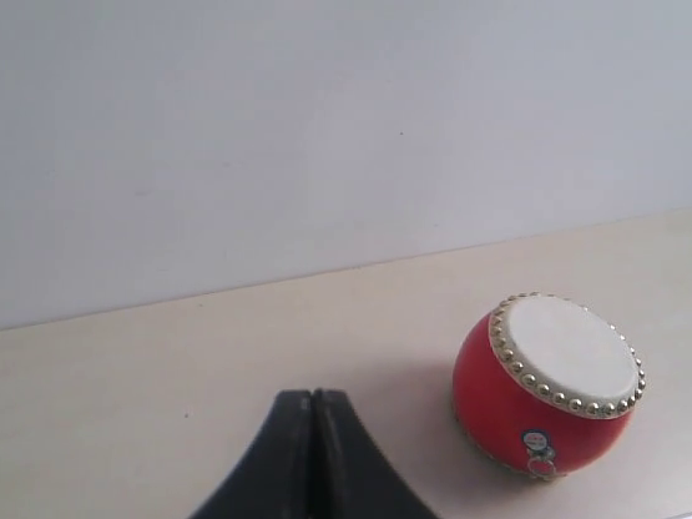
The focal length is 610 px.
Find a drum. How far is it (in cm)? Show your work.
Pixel: (500, 386)
Edges: (494, 459), (593, 312)
Apparent size = sqrt((593 - 494)^2 + (459 - 312)^2) = 177 px
Physical size ≈ 14.9 cm
Distance from the camera = focal length * physical size / apparent size = 610 * 14.9 / 177 = 51.4 cm
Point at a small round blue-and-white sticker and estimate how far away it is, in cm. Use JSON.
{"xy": [535, 442], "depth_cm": 46.7}
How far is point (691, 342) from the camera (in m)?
0.698
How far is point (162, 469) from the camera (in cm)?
45.5
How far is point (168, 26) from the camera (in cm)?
40.6
